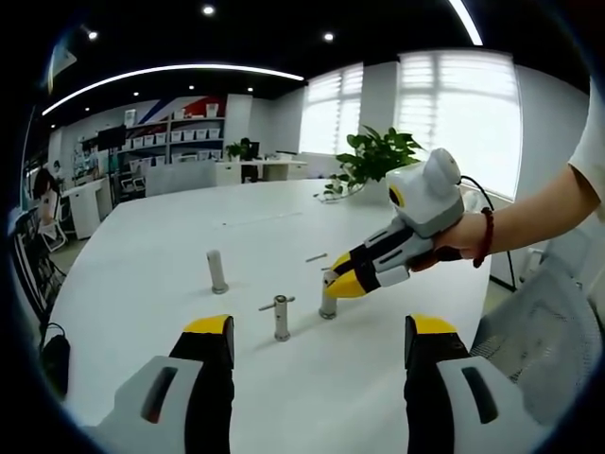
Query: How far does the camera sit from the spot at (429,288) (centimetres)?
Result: 31.8 cm
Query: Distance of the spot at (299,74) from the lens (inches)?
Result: 133.6 in
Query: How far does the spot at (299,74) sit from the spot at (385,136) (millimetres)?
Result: 4027 mm
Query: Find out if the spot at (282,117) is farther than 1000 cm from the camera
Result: no
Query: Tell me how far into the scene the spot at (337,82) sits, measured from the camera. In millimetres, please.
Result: 2982 mm
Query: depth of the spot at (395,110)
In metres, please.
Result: 2.208 m
